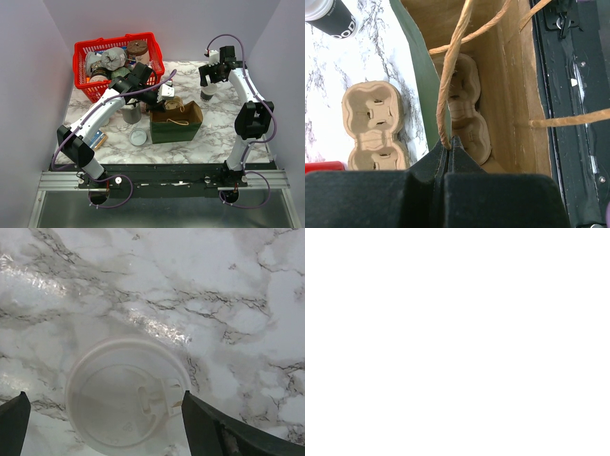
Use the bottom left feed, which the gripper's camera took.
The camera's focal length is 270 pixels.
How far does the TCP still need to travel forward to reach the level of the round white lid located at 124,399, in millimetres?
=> 18 millimetres
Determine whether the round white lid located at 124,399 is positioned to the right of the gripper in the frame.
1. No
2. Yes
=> 2
